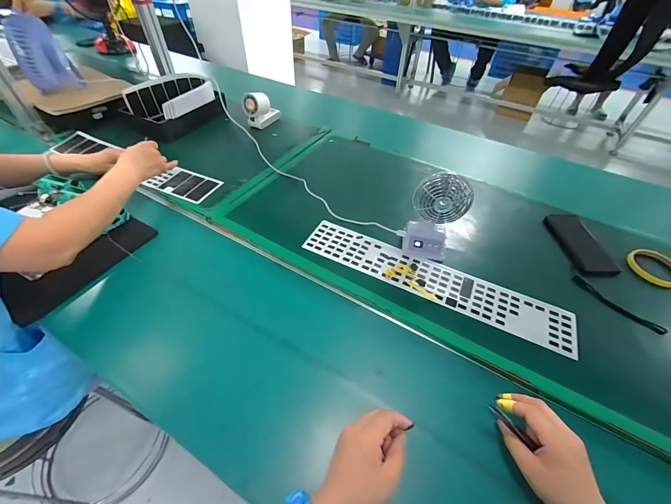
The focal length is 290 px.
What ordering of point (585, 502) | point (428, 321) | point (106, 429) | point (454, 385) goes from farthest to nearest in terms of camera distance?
point (106, 429)
point (428, 321)
point (454, 385)
point (585, 502)

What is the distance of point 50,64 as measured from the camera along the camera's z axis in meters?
0.795

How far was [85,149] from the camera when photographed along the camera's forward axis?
2.570 feet

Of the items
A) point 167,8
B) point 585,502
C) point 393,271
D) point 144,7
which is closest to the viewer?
point 585,502

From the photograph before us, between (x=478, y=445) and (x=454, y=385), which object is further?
(x=454, y=385)

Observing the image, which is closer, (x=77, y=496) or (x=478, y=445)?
(x=478, y=445)

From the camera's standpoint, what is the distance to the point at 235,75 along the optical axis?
7.001ft

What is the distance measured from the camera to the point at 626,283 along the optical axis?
51.1cm

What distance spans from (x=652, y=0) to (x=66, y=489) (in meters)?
1.497

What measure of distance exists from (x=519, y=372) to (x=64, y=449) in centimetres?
131.9

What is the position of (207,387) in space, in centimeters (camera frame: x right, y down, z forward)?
(-17.9, 19.0, 41.0)

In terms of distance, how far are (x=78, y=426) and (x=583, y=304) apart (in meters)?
1.435

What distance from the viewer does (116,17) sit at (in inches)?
51.12

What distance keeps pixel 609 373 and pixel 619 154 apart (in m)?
2.273

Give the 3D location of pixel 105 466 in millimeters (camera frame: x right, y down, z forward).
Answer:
(-721, 674, 920)

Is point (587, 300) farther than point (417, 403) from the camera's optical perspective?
Yes

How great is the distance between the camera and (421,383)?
43.8 centimetres

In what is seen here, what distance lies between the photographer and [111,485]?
2.965ft

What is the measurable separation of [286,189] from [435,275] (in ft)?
1.258

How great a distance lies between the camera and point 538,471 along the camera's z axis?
315mm

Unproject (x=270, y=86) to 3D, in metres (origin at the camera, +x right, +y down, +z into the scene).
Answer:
(-0.497, -1.275, 2.259)

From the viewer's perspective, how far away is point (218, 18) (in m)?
1.730

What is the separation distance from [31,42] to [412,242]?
1070 millimetres
